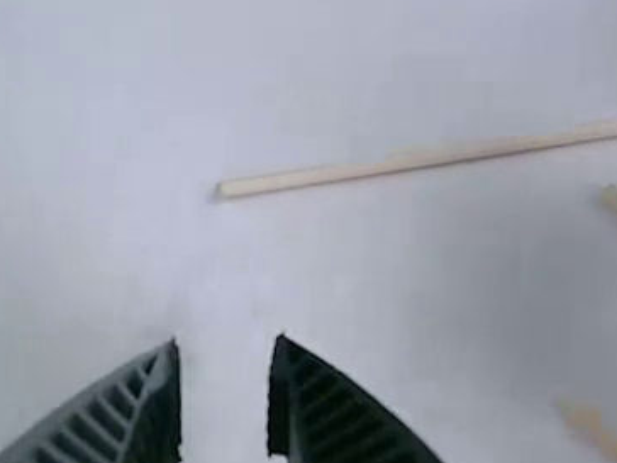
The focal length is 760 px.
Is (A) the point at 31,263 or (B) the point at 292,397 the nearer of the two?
(B) the point at 292,397

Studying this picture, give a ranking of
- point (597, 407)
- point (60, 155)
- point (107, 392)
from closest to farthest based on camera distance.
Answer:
point (107, 392) < point (597, 407) < point (60, 155)

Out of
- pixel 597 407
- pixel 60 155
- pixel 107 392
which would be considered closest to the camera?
pixel 107 392

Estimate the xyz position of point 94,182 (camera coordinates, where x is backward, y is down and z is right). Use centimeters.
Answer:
(-26.3, -1.7, -7.5)

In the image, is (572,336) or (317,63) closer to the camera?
(572,336)

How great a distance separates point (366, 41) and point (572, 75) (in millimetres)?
72

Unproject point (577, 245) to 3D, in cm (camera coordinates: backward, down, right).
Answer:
(-23.6, 0.4, 7.8)

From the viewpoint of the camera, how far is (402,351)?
0.727 feet

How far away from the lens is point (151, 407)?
11.2 cm

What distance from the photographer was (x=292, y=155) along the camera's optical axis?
0.263 metres

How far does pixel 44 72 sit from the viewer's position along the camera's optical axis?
29.5 cm

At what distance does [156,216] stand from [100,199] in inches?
0.88

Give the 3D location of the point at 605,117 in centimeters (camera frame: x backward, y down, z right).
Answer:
(-26.1, -3.7, 9.6)

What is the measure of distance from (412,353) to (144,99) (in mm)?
138

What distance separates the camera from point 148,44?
0.979 feet

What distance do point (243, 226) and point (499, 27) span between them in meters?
0.121

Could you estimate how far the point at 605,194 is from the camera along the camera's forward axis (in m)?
0.245

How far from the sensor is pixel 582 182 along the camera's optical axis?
0.248 m

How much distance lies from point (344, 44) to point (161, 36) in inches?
2.88

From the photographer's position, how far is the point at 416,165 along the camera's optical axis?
25.7cm

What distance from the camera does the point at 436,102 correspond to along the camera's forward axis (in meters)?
0.270

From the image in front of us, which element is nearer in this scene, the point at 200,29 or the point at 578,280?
the point at 578,280

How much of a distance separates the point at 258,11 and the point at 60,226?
0.119 meters
